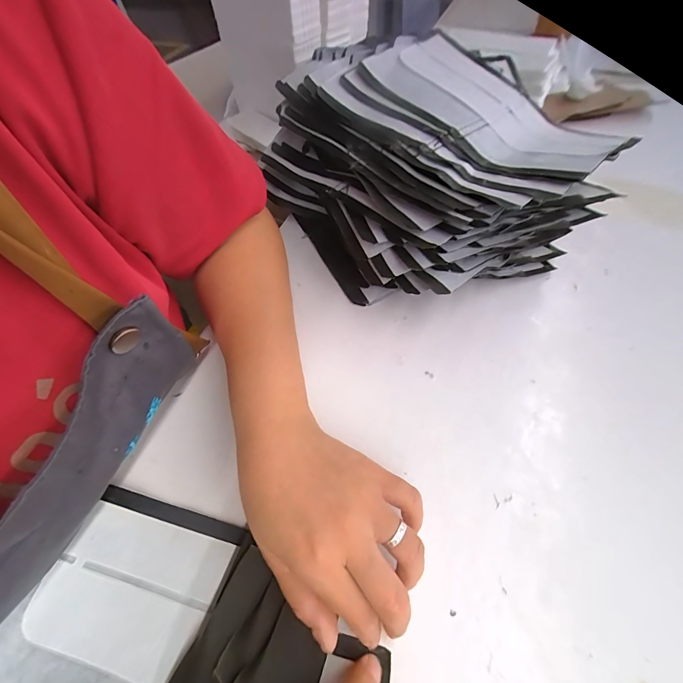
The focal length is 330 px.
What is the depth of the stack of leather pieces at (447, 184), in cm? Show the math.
Edge pixels: (263, 151), (627, 149)
Physical size ≈ 35.2 cm
Size in pixels = sqrt((627 - 263)^2 + (151 - 149)^2) = 364 px
Depth = focal length * physical size / size in pixels = 330 * 35.2 / 364 = 31.9 cm
